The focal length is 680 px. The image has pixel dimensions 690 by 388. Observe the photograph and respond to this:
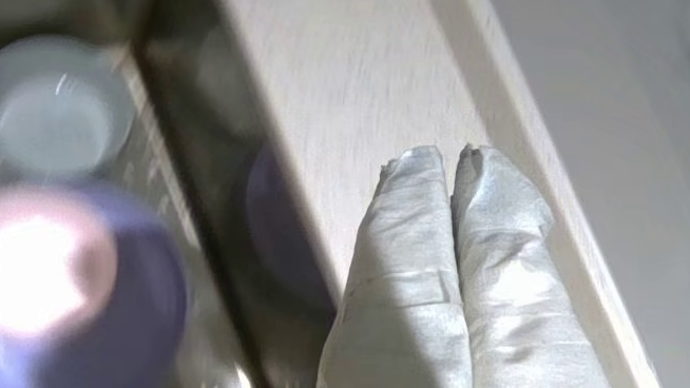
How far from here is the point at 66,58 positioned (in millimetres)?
609

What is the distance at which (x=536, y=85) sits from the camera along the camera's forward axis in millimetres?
496

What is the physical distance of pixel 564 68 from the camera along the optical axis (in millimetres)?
479

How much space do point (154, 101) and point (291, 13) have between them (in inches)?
8.42

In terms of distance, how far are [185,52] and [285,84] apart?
127 mm

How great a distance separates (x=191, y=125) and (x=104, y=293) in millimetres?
159

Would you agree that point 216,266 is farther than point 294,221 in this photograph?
Yes

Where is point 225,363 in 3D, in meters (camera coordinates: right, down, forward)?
(-0.106, 0.150, 0.604)

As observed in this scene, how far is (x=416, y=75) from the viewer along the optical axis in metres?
0.52

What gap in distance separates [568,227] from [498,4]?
6.91 inches

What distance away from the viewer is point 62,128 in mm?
622

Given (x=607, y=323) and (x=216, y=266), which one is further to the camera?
(x=216, y=266)

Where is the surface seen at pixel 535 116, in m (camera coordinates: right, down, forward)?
(0.141, -0.057, 0.500)

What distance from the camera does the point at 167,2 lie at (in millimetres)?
556

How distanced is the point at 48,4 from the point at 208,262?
25.3 centimetres

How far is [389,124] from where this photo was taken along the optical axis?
49.4 cm

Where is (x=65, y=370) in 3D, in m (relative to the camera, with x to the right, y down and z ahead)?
(-0.223, 0.142, 0.549)

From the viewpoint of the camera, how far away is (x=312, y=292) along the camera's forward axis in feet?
1.56

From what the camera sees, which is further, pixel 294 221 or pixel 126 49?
pixel 126 49

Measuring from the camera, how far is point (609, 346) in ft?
1.52

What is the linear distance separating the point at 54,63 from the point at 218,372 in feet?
1.00
